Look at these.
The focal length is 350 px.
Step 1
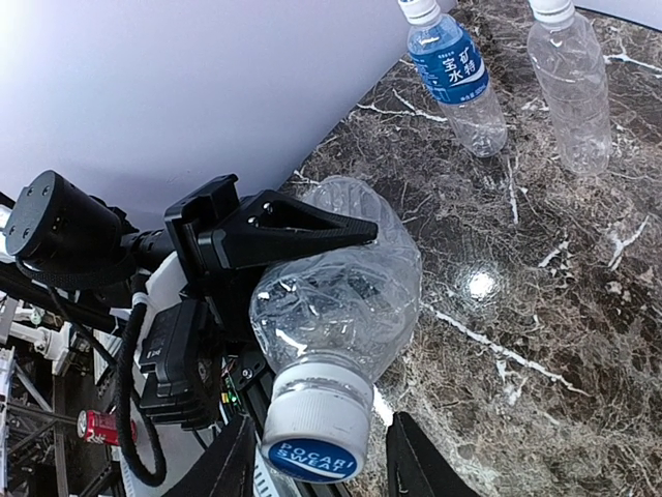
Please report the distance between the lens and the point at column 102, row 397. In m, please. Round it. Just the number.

0.73

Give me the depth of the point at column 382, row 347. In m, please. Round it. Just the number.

0.12

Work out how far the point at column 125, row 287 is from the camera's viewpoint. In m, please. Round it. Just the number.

0.20

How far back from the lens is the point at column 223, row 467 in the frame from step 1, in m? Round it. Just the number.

0.06

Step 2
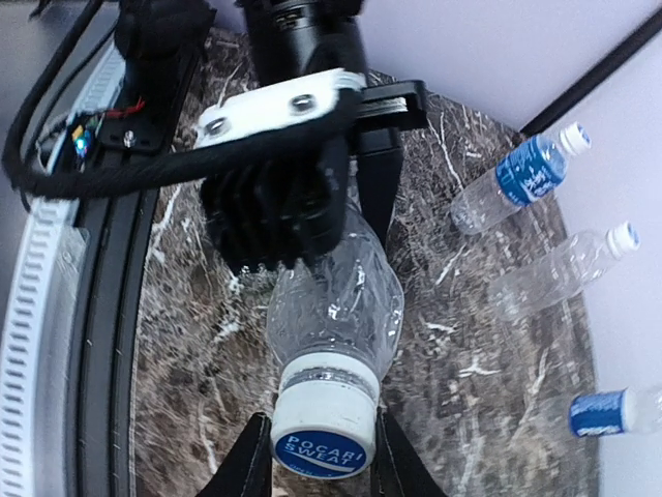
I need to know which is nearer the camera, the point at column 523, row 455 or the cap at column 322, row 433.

cap at column 322, row 433

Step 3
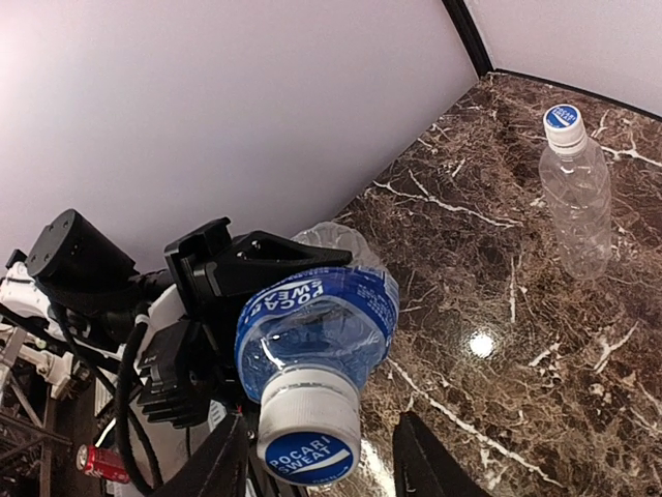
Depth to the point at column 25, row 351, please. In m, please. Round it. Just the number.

0.90

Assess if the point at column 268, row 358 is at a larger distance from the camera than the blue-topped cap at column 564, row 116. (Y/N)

N

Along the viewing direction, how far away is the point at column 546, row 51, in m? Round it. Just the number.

0.47

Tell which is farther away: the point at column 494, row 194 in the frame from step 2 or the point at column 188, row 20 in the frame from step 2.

point at column 494, row 194 in the frame from step 2

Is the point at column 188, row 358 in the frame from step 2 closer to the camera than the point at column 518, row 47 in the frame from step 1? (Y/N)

Y

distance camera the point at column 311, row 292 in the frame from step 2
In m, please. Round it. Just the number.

0.12

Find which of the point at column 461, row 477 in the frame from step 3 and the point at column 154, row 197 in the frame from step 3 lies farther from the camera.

point at column 154, row 197 in the frame from step 3

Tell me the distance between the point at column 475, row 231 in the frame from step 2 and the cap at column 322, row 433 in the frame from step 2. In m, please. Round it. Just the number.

0.43

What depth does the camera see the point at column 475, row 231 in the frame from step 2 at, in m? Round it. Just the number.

0.45

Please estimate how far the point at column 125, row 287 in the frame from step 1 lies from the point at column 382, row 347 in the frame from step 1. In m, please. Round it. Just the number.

0.17

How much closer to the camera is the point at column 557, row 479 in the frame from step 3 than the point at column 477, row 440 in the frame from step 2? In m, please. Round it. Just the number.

0.12

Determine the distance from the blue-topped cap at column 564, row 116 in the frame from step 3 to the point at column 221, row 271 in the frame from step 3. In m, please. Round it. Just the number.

0.25

